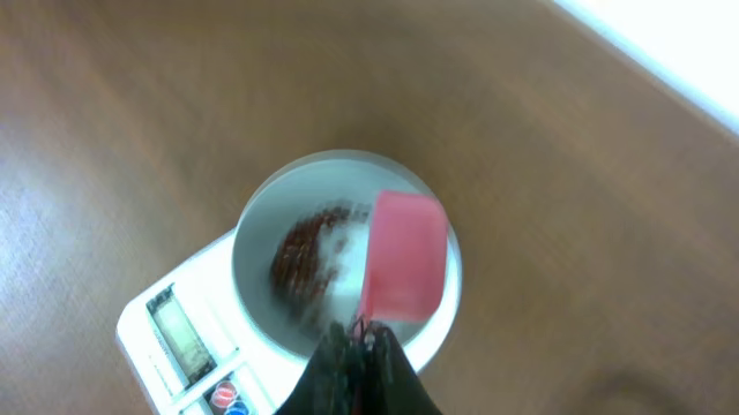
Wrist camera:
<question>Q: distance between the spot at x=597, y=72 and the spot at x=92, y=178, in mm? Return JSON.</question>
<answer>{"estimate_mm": 481}</answer>
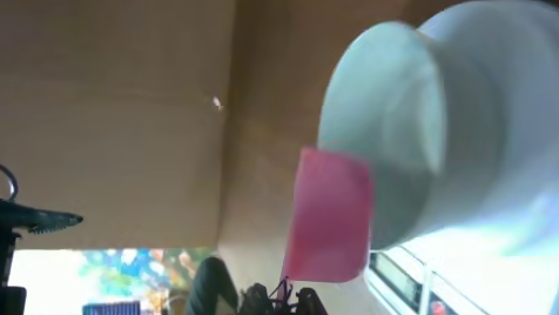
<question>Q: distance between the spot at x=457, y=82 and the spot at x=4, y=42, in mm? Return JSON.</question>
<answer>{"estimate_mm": 989}</answer>
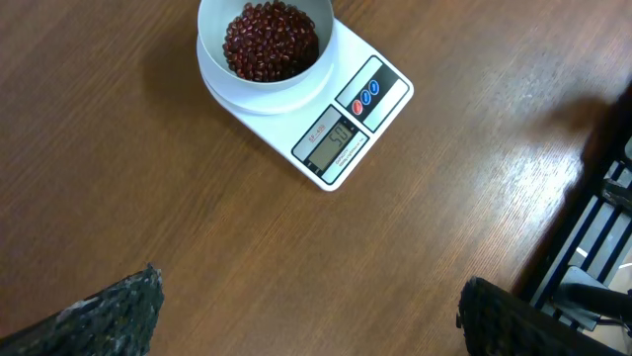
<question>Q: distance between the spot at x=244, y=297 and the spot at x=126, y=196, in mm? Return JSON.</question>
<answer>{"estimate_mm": 166}</answer>
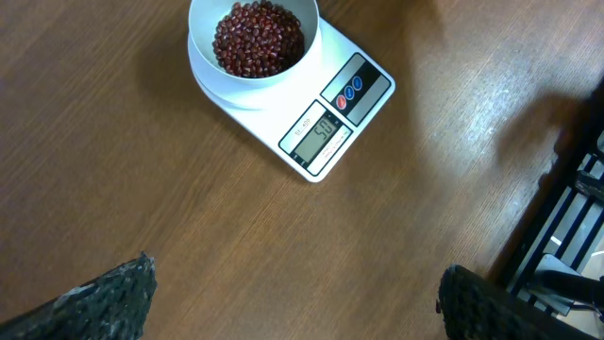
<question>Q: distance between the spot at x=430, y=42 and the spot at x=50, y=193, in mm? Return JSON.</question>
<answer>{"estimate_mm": 479}</answer>
